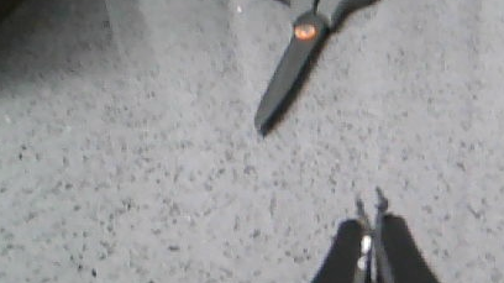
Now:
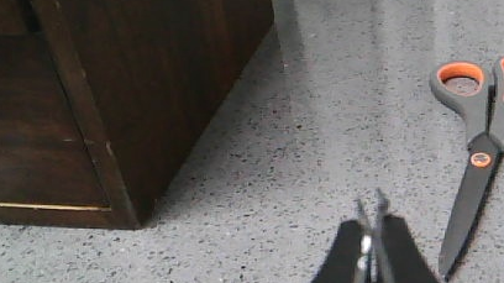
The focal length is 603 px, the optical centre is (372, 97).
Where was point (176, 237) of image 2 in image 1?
out of view
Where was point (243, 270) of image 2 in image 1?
[24, 149]
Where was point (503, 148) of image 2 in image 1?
[329, 23]
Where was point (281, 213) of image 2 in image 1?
[75, 97]
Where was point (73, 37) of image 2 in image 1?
out of view
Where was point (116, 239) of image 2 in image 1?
out of view
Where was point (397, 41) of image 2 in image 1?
out of view
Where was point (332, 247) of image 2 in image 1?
on the gripper
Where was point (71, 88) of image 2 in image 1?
out of view
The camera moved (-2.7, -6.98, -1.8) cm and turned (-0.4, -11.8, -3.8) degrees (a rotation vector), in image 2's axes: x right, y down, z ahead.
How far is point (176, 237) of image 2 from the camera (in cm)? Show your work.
Same point in image 1: out of view, so can't triangulate
Depth by eye: about 30.7 cm
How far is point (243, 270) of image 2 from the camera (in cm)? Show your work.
Same point in image 1: (24, 149)
Lens distortion: small
Without the rotation = (24, 149) rotated by (0.4, 11.8, 3.8) degrees = (172, 123)
Disparity in y = 123 - 270 = -147 px
Pixels from centre = 123 - 97 = 26 px
Depth = (focal length * move down - pixels from centre * move ahead) / disparity = (603 * (-6.98) - 26 * (-1.8)) / (-147) = (-4208.94 - (-46.8)) / (-147) = -4162.14 / (-147) = 28.3 cm
